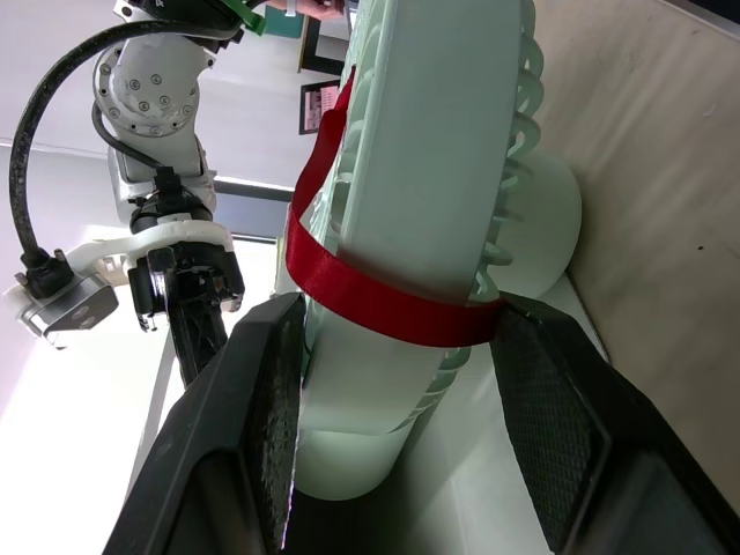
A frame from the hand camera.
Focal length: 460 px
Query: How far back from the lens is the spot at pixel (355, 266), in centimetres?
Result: 7.7 cm
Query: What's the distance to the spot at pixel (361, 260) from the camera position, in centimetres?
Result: 7.7 cm
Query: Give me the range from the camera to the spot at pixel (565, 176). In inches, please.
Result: 5.5 in
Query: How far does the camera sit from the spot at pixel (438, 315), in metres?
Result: 0.078 m
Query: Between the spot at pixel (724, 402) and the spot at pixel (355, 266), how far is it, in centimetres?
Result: 7.6 cm
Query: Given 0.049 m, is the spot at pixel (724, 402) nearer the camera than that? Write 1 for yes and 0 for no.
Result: 0
